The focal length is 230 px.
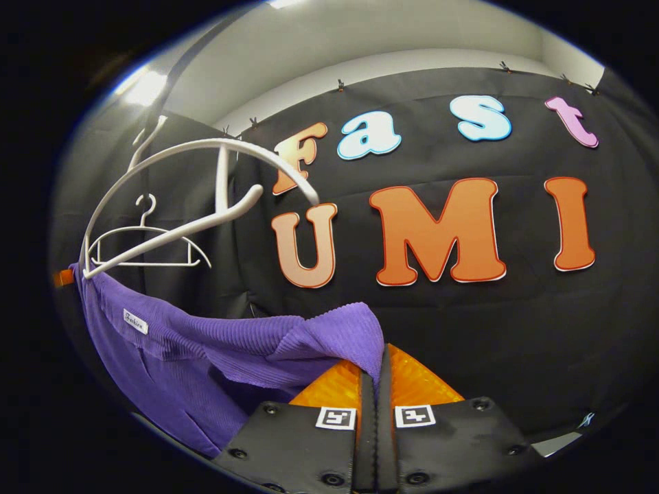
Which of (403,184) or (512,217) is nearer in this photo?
(512,217)

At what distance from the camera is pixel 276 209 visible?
0.92m

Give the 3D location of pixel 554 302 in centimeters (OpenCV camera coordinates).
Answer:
(57.4, 16.8, 32.5)

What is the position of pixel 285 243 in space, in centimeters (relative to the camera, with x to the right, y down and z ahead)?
(-17.9, -1.4, 87.1)

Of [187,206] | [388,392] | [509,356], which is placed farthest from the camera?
[187,206]

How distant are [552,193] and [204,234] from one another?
1328mm

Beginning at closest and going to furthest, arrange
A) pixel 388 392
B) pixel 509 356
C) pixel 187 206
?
1. pixel 388 392
2. pixel 509 356
3. pixel 187 206

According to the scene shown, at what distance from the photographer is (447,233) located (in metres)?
0.51

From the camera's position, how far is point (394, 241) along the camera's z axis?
593 mm

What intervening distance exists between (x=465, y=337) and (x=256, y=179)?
1146 mm

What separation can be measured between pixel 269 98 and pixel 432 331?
1898mm

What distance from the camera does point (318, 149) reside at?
79.6 centimetres

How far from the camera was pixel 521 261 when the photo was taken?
15.51 inches

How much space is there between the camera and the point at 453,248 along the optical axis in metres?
0.50

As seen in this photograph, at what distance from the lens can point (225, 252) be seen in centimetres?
102.0

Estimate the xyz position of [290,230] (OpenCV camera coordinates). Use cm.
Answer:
(-15.3, -7.1, 85.2)

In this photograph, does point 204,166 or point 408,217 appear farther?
point 204,166

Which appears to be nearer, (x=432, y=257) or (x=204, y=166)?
(x=432, y=257)

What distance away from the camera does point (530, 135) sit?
35.6 centimetres

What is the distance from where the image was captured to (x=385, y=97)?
2.132 feet

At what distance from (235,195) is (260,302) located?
2.183ft

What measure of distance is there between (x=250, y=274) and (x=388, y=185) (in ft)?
2.57

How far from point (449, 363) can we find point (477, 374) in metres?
0.10
